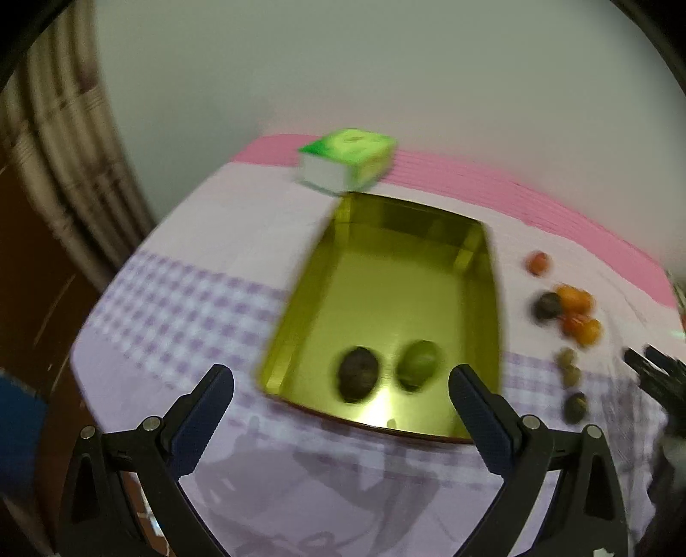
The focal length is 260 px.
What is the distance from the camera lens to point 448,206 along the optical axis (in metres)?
0.367

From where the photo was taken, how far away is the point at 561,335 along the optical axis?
0.239 metres

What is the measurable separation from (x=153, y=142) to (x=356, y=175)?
76.8 centimetres

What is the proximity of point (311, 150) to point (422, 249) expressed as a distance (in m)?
0.207

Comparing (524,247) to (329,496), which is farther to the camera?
(524,247)

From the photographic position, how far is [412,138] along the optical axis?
450mm

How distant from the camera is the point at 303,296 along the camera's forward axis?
23.7cm

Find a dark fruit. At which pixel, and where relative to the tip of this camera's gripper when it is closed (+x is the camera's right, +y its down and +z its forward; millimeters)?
[358, 374], offset (13, 27, 61)

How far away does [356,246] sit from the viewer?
30.6 cm

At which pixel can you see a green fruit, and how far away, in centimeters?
[417,363], 19.6 centimeters

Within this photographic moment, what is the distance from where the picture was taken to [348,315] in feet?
0.831

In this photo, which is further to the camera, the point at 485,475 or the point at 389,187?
the point at 389,187

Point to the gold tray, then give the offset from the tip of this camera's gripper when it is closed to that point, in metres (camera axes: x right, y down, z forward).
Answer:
(386, 274), offset (0.049, -0.053, 0.152)

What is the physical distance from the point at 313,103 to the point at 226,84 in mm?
229

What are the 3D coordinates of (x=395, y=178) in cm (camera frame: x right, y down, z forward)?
(9.0, -19.0, 41.0)

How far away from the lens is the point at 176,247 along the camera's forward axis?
0.306m

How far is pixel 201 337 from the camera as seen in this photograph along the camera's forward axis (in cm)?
23.4

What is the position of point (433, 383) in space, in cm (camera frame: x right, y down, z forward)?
(8.2, 8.1, 21.5)

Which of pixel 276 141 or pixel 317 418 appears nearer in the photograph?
pixel 317 418

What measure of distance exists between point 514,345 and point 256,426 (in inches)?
10.37
